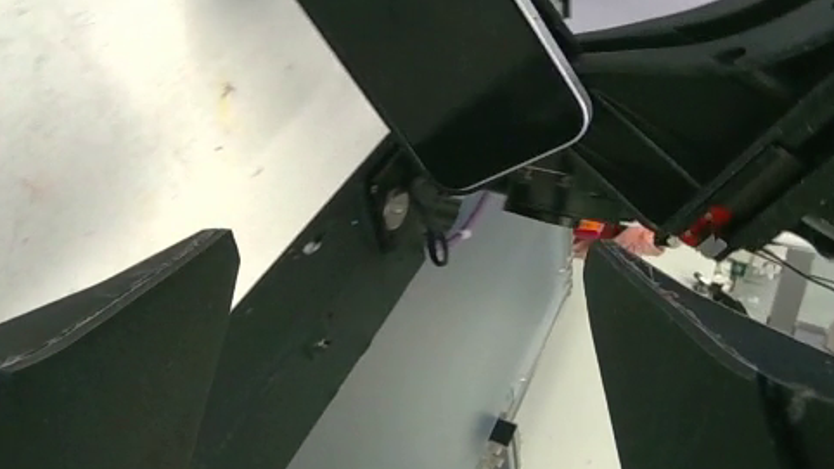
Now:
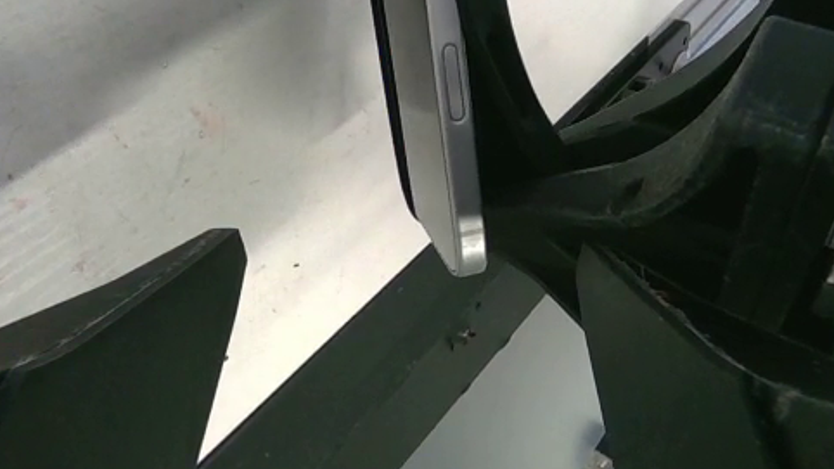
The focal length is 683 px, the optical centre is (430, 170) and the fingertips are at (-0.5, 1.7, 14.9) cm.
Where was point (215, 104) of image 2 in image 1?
[42, 174]
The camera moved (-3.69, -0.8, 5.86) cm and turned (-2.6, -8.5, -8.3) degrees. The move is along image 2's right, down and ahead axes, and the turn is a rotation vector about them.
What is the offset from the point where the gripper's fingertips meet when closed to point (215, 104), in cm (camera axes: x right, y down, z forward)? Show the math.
Match in image 1: (42, 174)
Lens distortion: too large to triangulate
Estimated depth ~ 20.2 cm
Right of the camera = (x - centre x) * depth / focal length = (215 - 430) * 20.2 / 683 = -6.4 cm
Down from the camera = (y - centre y) * depth / focal length = (104 - 170) * 20.2 / 683 = -2.0 cm
Offset = (right, down, depth) - fingertips = (-6.4, -2.0, 20.2) - (-0.5, 1.7, 14.9) = (-5.9, -3.7, 5.3) cm
Between the fingers? no
